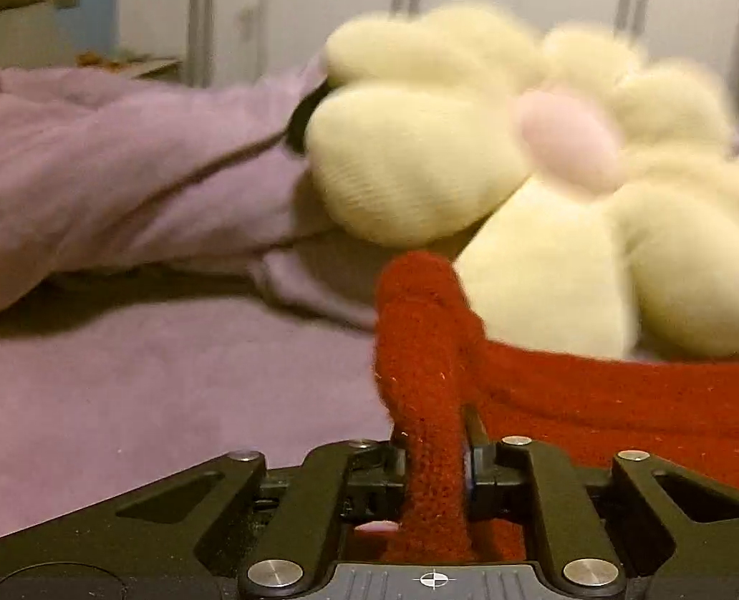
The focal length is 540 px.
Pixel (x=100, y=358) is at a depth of 0.410 m.
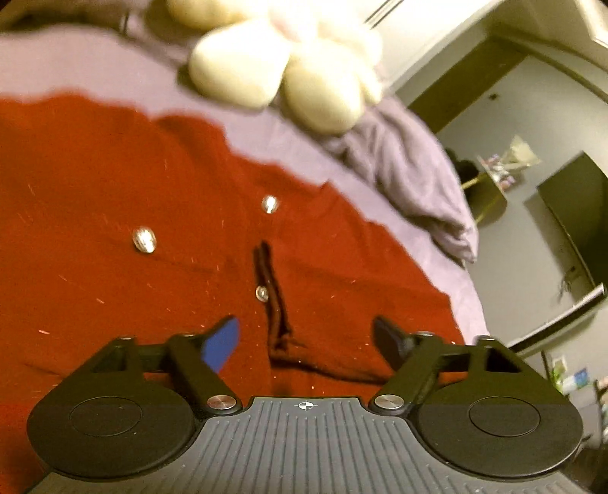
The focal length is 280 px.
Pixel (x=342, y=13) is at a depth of 0.526 m.
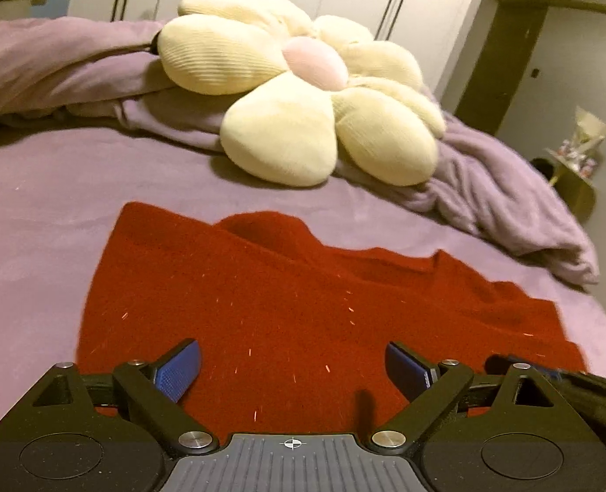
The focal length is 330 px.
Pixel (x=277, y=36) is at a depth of 0.486 m.
